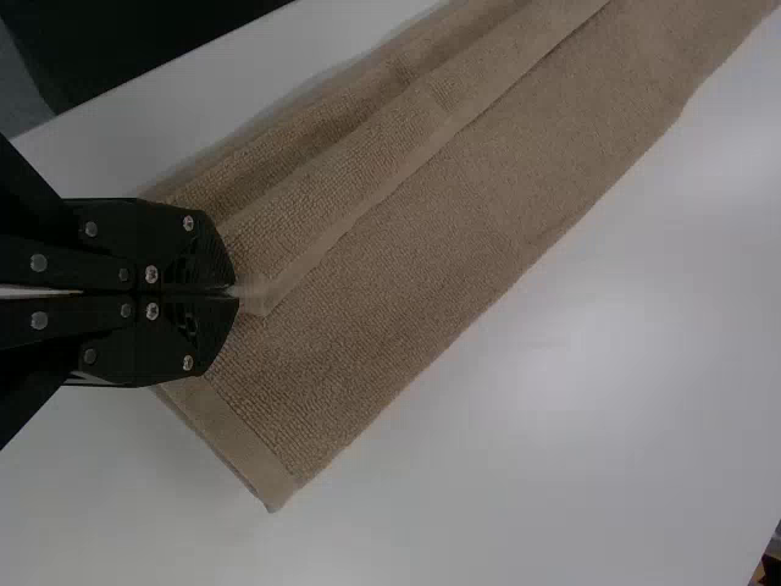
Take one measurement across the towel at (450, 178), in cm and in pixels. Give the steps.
Physical size ~ 16.7 cm
Edges: (340, 66), (532, 262)
Apparent size = sqrt((532 - 340)**2 + (262 - 66)**2) = 274 px
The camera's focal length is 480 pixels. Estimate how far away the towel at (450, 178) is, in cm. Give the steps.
Depth = focal length * physical size / apparent size = 480 * 16.7 / 274 = 29.3 cm
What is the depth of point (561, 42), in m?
0.337
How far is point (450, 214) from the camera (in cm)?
28.7
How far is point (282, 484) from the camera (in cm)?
23.6
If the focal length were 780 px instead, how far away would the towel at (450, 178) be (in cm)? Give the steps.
Depth = focal length * physical size / apparent size = 780 * 16.7 / 274 = 47.5 cm
